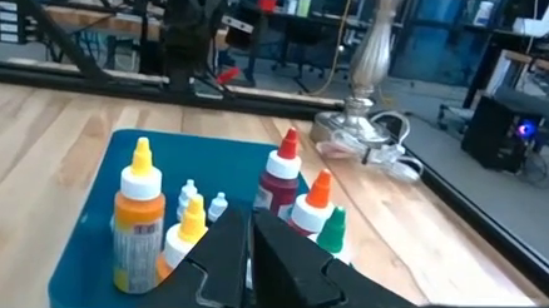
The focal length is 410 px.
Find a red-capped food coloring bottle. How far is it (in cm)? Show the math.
Position in the image: (277, 190)
Edges: (265, 166), (298, 176)
Size in pixels = √((298 − 265)² + (176 − 166)²) = 34 px
Physical size ≈ 2.7 cm
Depth = focal length × physical size / size in pixels = 410 × 2.7 / 34 = 32.6 cm
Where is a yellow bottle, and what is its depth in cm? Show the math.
Position in the image: (138, 198)
Edges: (114, 214), (164, 217)
Size in pixels = √((164 − 114)² + (217 − 214)²) = 50 px
Physical size ≈ 3.4 cm
Depth = focal length × physical size / size in pixels = 410 × 3.4 / 50 = 27.9 cm
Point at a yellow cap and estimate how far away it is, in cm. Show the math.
Position in the image: (141, 159)
Edges: (141, 138), (141, 175)
Size in pixels = 175 − 138 = 37 px
Physical size ≈ 2.5 cm
Depth = focal length × physical size / size in pixels = 410 × 2.5 / 37 = 27.7 cm
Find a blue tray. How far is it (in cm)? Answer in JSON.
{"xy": [222, 163], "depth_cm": 44.7}
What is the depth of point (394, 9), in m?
0.585
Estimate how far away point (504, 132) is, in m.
3.218
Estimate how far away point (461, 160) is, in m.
3.371
